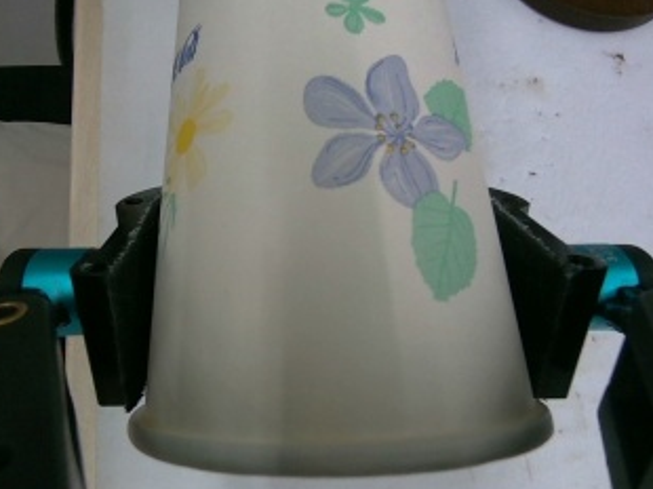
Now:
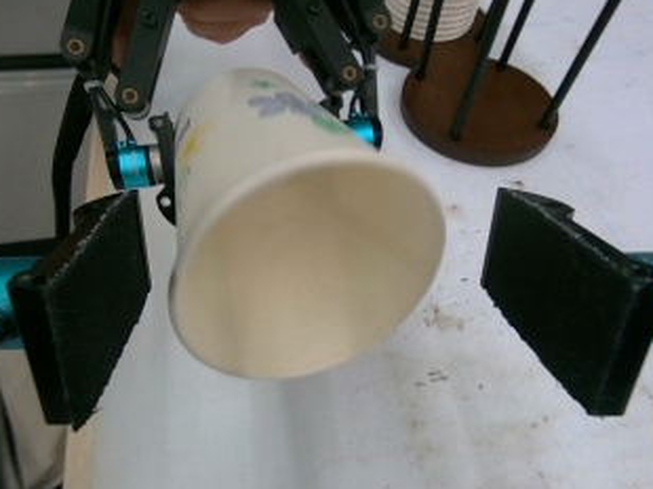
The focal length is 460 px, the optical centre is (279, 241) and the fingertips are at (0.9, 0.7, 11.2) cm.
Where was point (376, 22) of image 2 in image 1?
out of view
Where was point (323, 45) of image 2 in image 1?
out of view
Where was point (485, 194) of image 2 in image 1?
[575, 68]
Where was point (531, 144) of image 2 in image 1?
[650, 5]
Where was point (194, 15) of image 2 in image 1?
out of view
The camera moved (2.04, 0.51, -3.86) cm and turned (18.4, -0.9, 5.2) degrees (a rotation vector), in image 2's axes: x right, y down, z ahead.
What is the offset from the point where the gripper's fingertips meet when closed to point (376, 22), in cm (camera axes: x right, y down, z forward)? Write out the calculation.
Same point in image 1: out of view, so can't triangulate
Estimated depth: about 16.5 cm
Right of the camera = (x - centre x) * depth / focal length = (376 - 279) * 16.5 / 460 = 3.5 cm
Down from the camera = (y - centre y) * depth / focal length = (22 - 241) * 16.5 / 460 = -7.9 cm
Offset = (right, down, depth) - fingertips = (3.5, -7.9, 16.5) - (0.9, 0.7, 11.2) = (2.6, -8.6, 5.3) cm
If I closed now, would that point be between the fingertips? no
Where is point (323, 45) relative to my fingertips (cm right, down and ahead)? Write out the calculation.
Same point in image 1: out of view, so can't triangulate
Estimated depth: about 16.1 cm
Right of the camera = (x - centre x) * depth / focal length = (323 - 279) * 16.1 / 460 = 1.5 cm
Down from the camera = (y - centre y) * depth / focal length = (45 - 241) * 16.1 / 460 = -6.9 cm
Offset = (right, down, depth) - fingertips = (1.5, -6.9, 16.1) - (0.9, 0.7, 11.2) = (0.6, -7.6, 4.9) cm
If I closed now, would that point be between the fingertips? no
